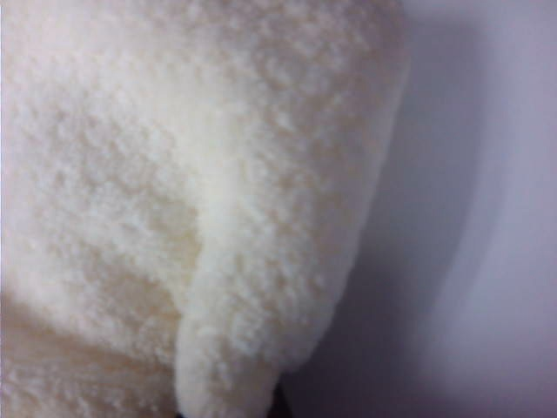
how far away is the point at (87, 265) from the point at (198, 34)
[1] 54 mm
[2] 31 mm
1
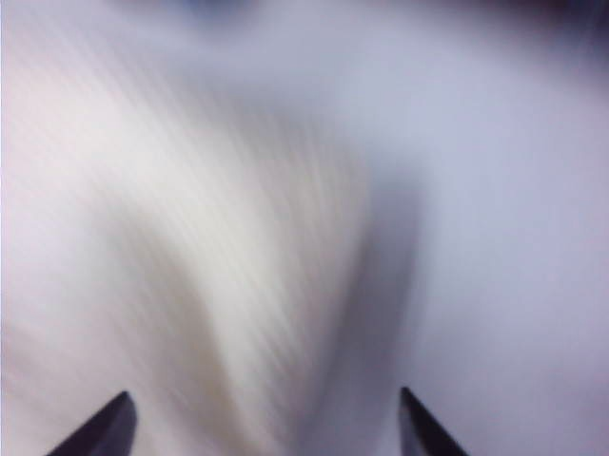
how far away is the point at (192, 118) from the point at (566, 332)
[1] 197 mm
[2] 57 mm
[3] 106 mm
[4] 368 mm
1
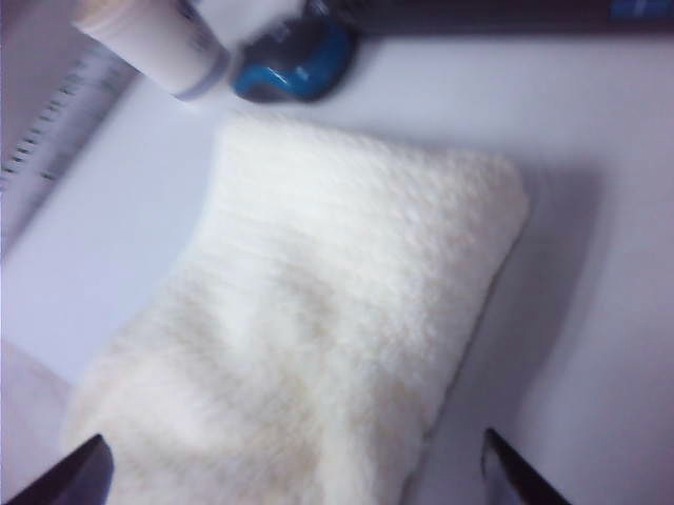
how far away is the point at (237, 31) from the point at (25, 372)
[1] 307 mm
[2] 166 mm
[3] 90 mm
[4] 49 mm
1
